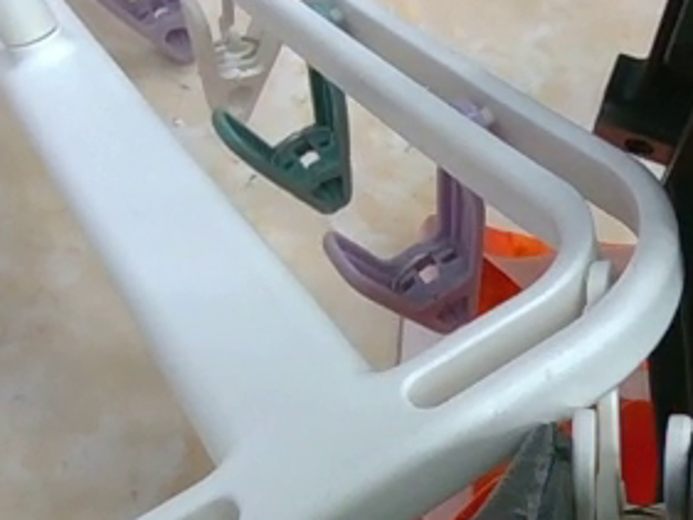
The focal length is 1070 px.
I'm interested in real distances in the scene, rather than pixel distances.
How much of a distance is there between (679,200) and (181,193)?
0.086m

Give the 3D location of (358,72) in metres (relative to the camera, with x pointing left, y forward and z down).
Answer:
(-0.003, 0.216, -0.036)

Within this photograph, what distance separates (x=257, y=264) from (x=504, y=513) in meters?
0.078

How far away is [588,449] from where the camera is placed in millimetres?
147

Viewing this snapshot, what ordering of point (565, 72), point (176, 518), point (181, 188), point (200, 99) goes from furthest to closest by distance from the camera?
point (565, 72) > point (200, 99) > point (181, 188) > point (176, 518)

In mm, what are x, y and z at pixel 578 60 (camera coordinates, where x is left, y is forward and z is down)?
(-102, 466, -89)

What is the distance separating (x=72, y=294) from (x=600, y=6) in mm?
265

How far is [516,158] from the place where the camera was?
178 millimetres

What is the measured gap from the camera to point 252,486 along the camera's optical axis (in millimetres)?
141

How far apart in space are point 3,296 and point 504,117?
0.226 meters

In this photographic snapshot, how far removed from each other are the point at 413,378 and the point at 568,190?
4.2 cm

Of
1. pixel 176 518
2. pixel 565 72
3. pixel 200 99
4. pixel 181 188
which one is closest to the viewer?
pixel 176 518

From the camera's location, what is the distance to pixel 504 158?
0.180 meters

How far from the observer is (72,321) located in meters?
0.369

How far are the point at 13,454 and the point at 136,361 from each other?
4.5cm

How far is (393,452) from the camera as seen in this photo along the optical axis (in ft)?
0.459

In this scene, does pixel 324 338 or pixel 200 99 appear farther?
pixel 200 99

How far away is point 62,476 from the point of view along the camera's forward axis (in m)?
0.339

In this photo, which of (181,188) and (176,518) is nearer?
(176,518)

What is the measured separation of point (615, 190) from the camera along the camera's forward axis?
16.6cm

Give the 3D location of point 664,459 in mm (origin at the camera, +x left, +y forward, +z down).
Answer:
(-47, 153, 30)

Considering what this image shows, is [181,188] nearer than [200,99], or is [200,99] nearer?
[181,188]

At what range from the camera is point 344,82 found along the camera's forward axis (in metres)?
0.222
